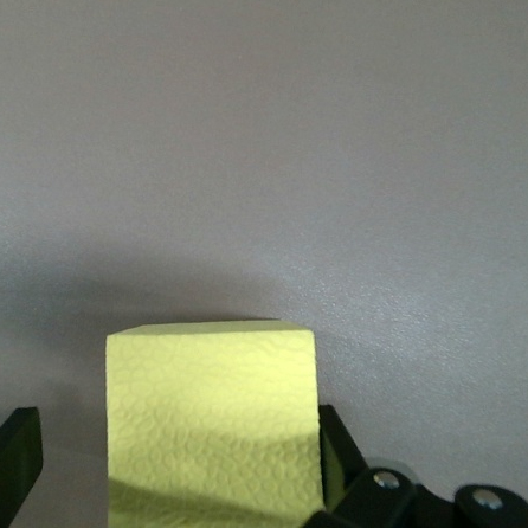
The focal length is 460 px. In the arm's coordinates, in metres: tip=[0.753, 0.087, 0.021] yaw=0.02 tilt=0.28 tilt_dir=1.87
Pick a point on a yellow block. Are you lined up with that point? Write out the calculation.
Yellow block: pixel (212, 400)
Where the gripper would land: (176, 412)
Gap right in the image ≈ 0.015 m
Gap up in the image ≈ 0.011 m
Image right, in the arm's axes = (cos(yaw), sin(yaw)) = (cos(0.02), sin(0.02)) = (1.000, 0.020)
Image up, in the arm's axes = (-sin(yaw), cos(yaw)) = (-0.020, 1.000)
Move = gap right × image right + gap up × image up = 0.015 × (1.000, 0.020) + 0.011 × (-0.020, 1.000) = (0.015, 0.011) m
New position = tip + move = (0.753, 0.087) + (0.015, 0.011) = (0.768, 0.098) m
Distance to move = √(0.015² + 0.011²) = 0.019 m
Lined up (within 0.02 m)? 0.019 < 0.02, so yes
